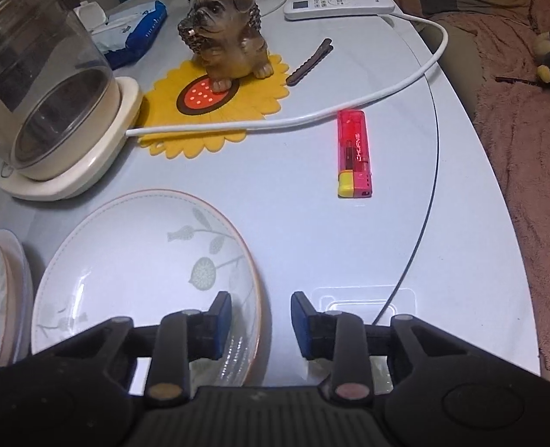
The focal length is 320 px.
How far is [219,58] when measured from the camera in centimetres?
27.7

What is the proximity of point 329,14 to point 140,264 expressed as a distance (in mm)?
372

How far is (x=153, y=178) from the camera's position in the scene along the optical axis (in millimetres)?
278

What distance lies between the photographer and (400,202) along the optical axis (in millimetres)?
217

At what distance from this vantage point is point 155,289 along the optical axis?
197mm

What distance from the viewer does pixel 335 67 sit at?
0.988ft

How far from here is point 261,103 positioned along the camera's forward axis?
0.29 meters

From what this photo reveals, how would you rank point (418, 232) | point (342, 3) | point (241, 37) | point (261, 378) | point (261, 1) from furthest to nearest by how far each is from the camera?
point (261, 1) > point (342, 3) > point (241, 37) > point (418, 232) > point (261, 378)

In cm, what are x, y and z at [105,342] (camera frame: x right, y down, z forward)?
(-4.5, 3.2, 7.3)

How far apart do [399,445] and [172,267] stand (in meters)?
0.18

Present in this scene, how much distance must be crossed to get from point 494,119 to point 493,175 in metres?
0.67

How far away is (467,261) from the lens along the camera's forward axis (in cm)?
20.5

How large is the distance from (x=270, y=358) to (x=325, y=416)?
143 mm

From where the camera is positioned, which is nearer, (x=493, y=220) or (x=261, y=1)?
(x=493, y=220)

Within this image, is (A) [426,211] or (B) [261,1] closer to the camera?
(A) [426,211]

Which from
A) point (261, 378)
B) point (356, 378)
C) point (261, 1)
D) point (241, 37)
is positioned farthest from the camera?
point (261, 1)

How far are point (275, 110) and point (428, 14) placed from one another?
119.3 cm

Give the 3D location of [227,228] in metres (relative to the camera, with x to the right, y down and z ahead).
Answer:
(-0.028, 0.003, 0.186)

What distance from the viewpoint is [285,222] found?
0.23 metres

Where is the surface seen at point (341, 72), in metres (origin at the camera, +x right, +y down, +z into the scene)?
(0.068, -0.152, 0.296)

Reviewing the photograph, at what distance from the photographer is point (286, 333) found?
0.19 meters

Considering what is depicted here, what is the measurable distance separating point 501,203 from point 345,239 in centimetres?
14.4

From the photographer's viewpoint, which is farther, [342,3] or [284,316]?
[342,3]
